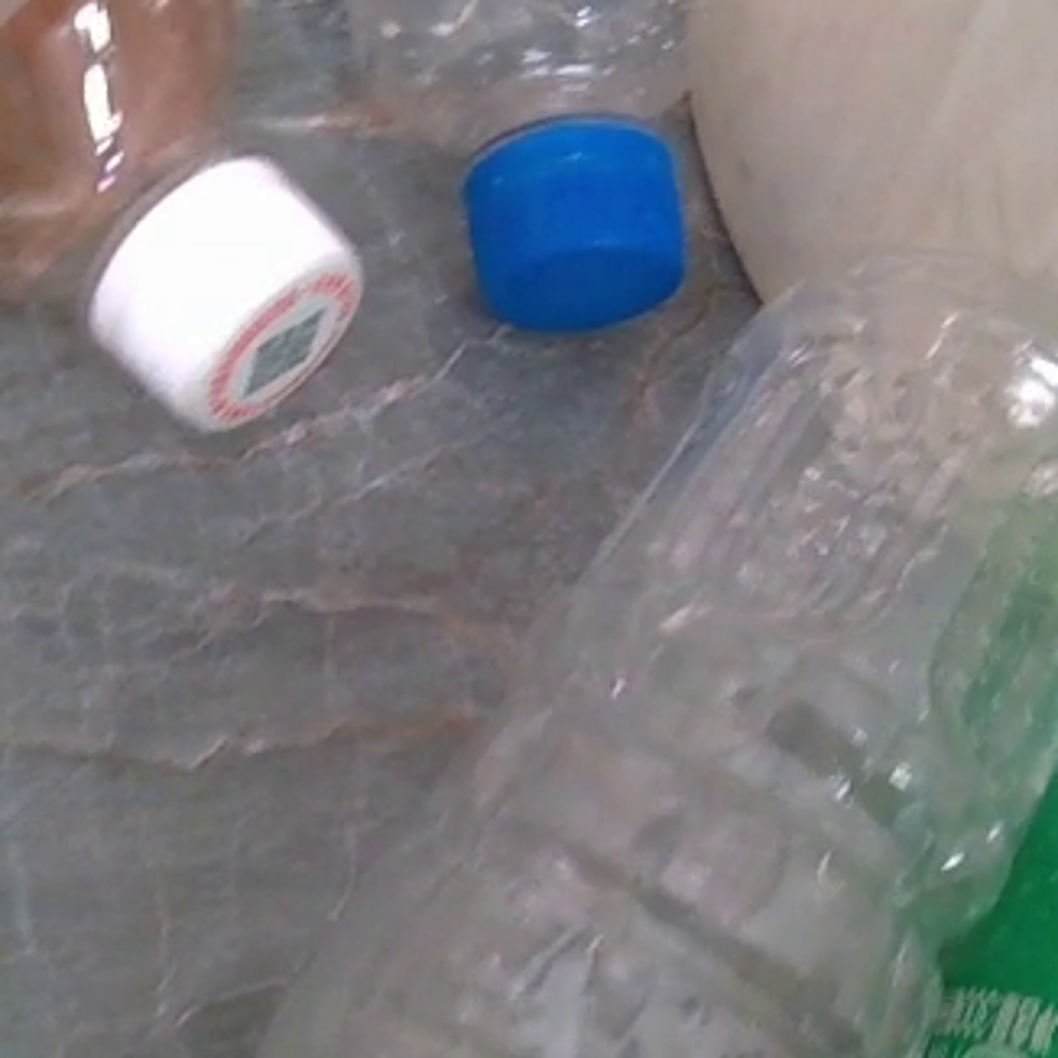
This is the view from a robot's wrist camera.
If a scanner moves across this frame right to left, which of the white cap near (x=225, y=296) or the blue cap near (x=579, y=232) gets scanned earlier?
the blue cap
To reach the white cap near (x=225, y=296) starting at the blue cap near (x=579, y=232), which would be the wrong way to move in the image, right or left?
right
